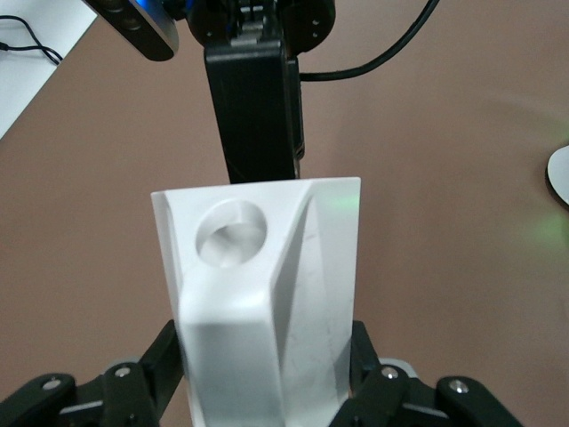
[request] If I'm looking through this camera, how far away is the spot at (145, 206)?
1) 0.921m 2) 0.547m 3) 0.325m
[reply] 2
[request] Tell me: the spot at (388, 134) or the spot at (372, 342), which is nearer the camera?
1) the spot at (388, 134) 2) the spot at (372, 342)
[reply] 2
[request] what is distance between the spot at (143, 375) and the spot at (153, 44)
1) 0.165m 2) 0.310m
[reply] 1
[request] Distance of the spot at (143, 375) from camera < 0.19m?
1) Yes 2) No
[reply] 1
[request] Depth reading at the spot at (267, 342)?
1) 0.102m 2) 0.068m
[reply] 1
[request] Are the camera and the spot at (153, 44) separated by more than 0.08m?
1) Yes 2) No
[reply] 1
[request] Is the separation between the spot at (135, 326) and the camera under 0.98m?
1) Yes 2) No
[reply] 1
[request] How far are the spot at (267, 342) and the spot at (145, 206) from each other?
1) 0.236m 2) 2.240m 3) 0.500m 4) 1.058m
[reply] 3
